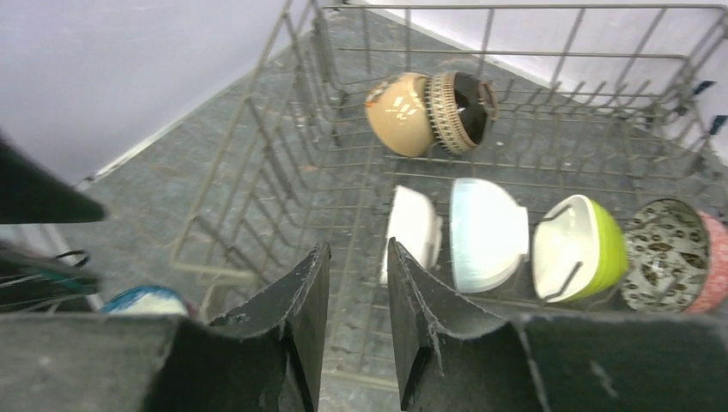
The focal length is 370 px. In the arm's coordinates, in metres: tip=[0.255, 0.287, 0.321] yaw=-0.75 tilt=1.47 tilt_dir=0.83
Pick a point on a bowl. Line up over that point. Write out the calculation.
Bowl: pixel (488, 219)
Spot straight below the gripper: (391, 377)
Error right in the image ≈ 0.099 m
Error up in the image ≈ 0.108 m
Image right, in the arm's axes = (cos(yaw), sin(yaw)) = (cos(-0.75), sin(-0.75)) = (0.732, -0.682)
Image up, in the arm's axes = (-sin(yaw), cos(yaw)) = (0.682, 0.732)
Move = error right * image right + error up * image up = 0.099 * (0.732, -0.682) + 0.108 * (0.682, 0.732) = (0.146, 0.012) m
Target = tip + move = (0.255, 0.287) + (0.146, 0.012) = (0.401, 0.299) m
Distance to move = sqrt(0.146^2 + 0.012^2) = 0.146 m
Lined up before moving (within 0.02 m)? 0.146 >= 0.02, so no
